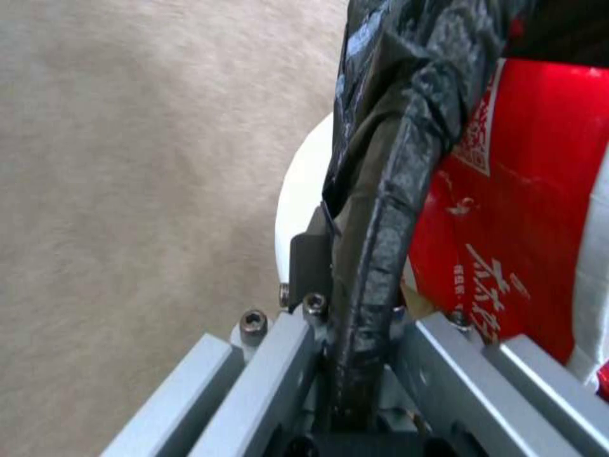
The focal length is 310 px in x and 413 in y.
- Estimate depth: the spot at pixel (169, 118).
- approx. 46.4 centimeters
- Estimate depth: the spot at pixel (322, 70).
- approx. 60.1 centimeters
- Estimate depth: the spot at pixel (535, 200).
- approx. 10.4 centimeters
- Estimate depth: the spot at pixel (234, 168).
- approx. 48.4 centimeters
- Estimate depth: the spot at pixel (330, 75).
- approx. 60.3 centimeters
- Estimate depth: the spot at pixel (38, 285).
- approx. 35.8 centimeters
